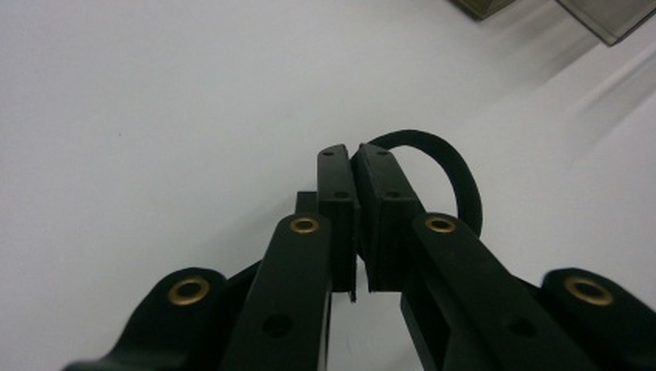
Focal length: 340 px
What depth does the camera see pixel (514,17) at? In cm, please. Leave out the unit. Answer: 22.0
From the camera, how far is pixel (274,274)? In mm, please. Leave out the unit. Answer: 62
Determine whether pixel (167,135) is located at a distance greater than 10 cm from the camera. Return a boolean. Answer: True
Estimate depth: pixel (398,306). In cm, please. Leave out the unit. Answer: 14.2
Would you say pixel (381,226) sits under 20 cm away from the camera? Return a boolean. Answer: True
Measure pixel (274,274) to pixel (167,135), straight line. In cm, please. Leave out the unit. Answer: 14.0
